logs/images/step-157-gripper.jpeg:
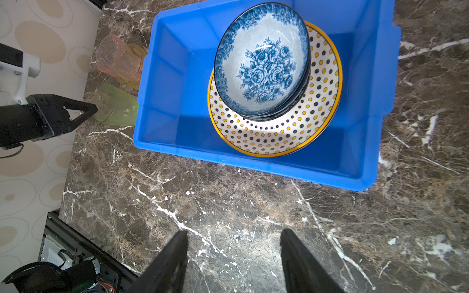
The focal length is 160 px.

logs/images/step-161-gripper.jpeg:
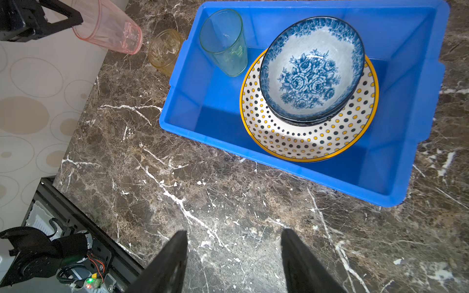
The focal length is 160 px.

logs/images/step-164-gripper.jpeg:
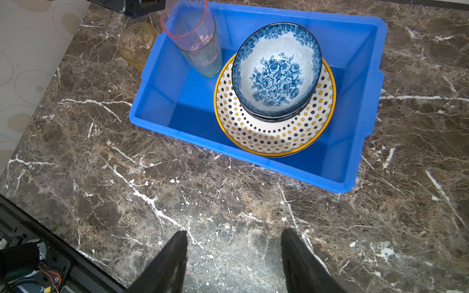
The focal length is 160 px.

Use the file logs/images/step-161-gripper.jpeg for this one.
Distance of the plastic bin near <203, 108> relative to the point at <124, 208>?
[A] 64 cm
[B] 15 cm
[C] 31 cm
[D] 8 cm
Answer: C
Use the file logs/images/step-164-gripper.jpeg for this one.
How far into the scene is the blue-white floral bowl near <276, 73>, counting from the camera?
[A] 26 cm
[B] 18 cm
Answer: A
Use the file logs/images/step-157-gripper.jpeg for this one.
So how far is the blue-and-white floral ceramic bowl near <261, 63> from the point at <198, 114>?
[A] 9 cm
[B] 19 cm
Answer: B
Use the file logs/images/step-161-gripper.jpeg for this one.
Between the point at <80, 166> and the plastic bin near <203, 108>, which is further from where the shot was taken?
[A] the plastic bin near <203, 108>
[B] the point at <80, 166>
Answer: B
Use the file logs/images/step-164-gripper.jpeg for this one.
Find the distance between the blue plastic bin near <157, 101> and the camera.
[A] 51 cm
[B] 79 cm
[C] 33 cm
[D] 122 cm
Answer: C
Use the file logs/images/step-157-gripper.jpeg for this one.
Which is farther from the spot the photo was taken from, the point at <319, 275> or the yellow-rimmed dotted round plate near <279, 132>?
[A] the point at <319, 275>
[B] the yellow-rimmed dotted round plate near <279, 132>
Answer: B
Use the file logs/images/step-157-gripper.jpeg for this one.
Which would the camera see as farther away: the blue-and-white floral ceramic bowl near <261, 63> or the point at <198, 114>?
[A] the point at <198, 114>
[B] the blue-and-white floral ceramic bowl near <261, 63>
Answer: A
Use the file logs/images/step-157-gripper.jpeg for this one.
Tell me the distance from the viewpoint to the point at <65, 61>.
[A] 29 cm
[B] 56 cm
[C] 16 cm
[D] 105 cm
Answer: B
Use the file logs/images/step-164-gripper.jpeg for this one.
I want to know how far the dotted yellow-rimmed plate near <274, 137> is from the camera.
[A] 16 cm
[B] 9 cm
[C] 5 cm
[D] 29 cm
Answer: D
